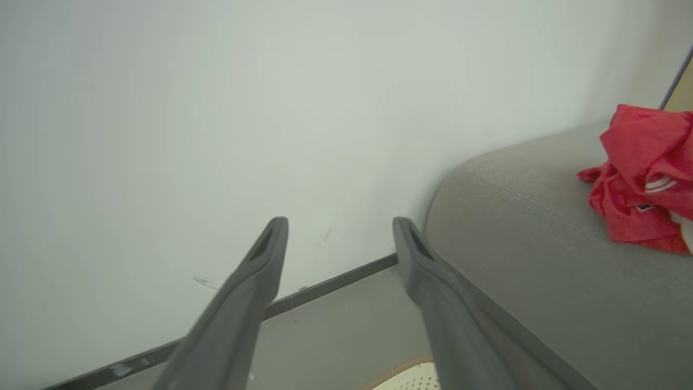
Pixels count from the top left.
Okay, point [81, 67] versus point [327, 178]: which one's closer to the camera?
point [81, 67]

Okay, point [343, 175] versus point [201, 163]: which one's closer to the camera?
point [201, 163]

Okay, point [431, 30] versus point [558, 66]: which one's closer to the camera?
point [431, 30]

So how far away from us is point [403, 84] in this picture in cm?
48

What's the straight distance from point [431, 30] over to point [343, 175] in cm?
30

Estimate, in the real 3D scene, the distance from point [327, 178] to point [403, 84]. (in cm)
22

